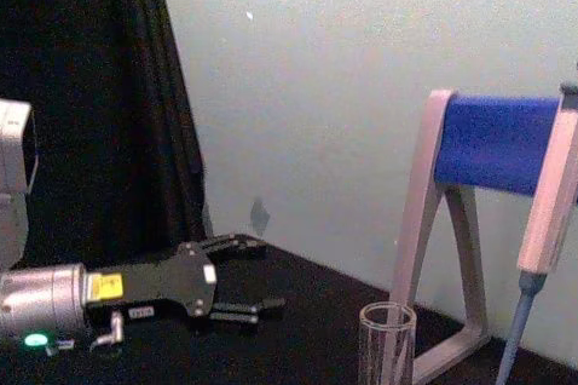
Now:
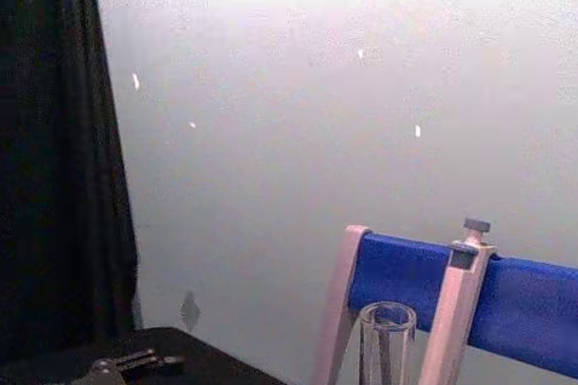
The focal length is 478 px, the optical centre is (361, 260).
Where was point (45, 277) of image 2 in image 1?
[119, 189]
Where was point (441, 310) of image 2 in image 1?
[549, 163]
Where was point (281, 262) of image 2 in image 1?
[351, 155]
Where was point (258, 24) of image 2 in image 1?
out of view
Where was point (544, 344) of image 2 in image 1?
out of view
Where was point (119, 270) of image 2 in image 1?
[187, 181]
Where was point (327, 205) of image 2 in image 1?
[399, 86]
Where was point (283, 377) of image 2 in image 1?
[356, 274]
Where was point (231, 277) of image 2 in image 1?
[299, 177]
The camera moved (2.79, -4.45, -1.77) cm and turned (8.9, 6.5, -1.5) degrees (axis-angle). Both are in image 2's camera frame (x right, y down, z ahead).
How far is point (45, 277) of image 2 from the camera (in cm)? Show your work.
Match in image 1: (119, 189)
Lens distortion: small
With the camera's turn undone = (119, 189) rotated by (-8.9, -6.5, 1.5) degrees = (51, 254)
Parallax in y = 254 - 277 = -23 px
Pixels from centre = 254 - 260 = -6 px
Depth = (focal length × move down - pixels from centre × move ahead) / parallax = (478 × (-4.45) - (-6) × (-1.77)) / (-23) = (-2127.1 - 10.62) / (-23) = -2137.72 / (-23) = 92.9 cm
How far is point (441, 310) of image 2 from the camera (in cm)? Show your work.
Match in image 1: (549, 163)
Lens distortion: small
With the camera's turn undone = (549, 163) rotated by (-8.9, -6.5, 1.5) degrees = (487, 245)
Parallax in y = 245 - 310 = -65 px
Pixels from centre = 245 - 260 = -15 px
Depth = (focal length × move down - pixels from centre × move ahead) / parallax = (478 × (-4.45) - (-15) × (-1.77)) / (-65) = (-2127.1 - 26.55) / (-65) = -2153.65 / (-65) = 33.1 cm
